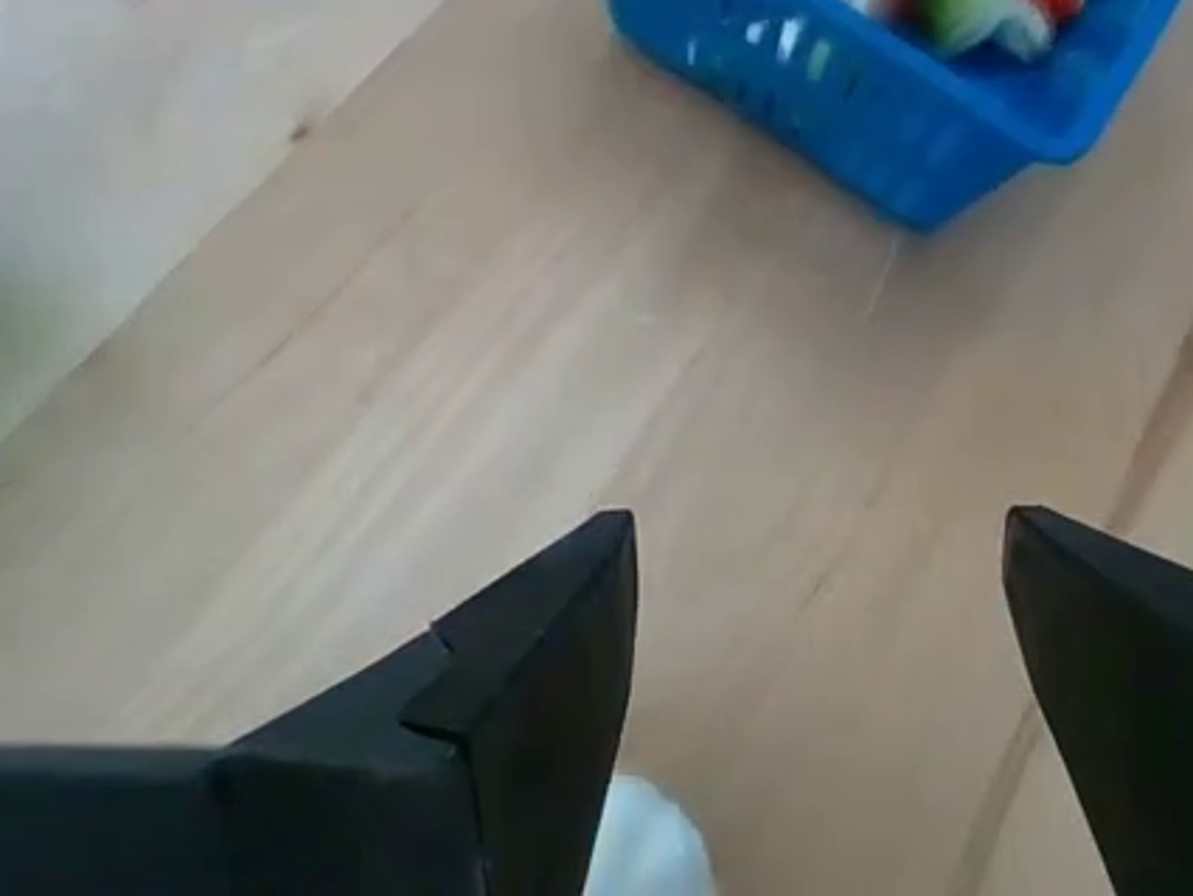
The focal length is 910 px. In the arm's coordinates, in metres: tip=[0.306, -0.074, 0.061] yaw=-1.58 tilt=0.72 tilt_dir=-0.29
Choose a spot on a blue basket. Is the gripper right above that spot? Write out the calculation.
Blue basket: at (922, 127)
Where the gripper would land: (701, 618)
Offset right in the image ≈ 0.031 m
Offset up in the image ≈ 0.084 m
Image right, in the arm's axes = (cos(yaw), sin(yaw)) = (cos(-1.58), sin(-1.58)) = (-0.009, -1.000)
Image up, in the arm's axes = (-sin(yaw), cos(yaw)) = (1.000, -0.009)
Move = offset right × image right + offset up × image up = 0.031 × (-0.009, -1.000) + 0.084 × (1.000, -0.009) = (0.084, -0.032) m
New position = tip + move = (0.306, -0.074) + (0.084, -0.032) = (0.390, -0.106) m
Distance to move = √(0.084² + (-0.032)²) = 0.090 m
Lined up (within 0.02 m)? 0.090 ≥ 0.02, so no
